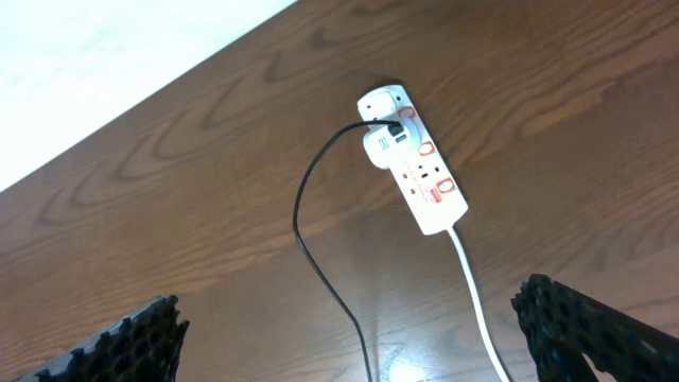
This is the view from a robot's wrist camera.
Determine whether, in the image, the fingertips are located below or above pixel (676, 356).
In the image, the fingertips are above pixel (676, 356).
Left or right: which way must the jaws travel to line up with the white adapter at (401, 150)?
Hmm, right.
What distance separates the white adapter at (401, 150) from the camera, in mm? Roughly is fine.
The white adapter at (401, 150) sits about 422 mm away.
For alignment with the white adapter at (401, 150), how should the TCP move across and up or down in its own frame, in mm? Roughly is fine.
To line the gripper up with the white adapter at (401, 150) in its own frame, it should move 78 mm to the right and 61 mm down.
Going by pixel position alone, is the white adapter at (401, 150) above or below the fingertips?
The white adapter at (401, 150) appears above the fingertips in the picture.
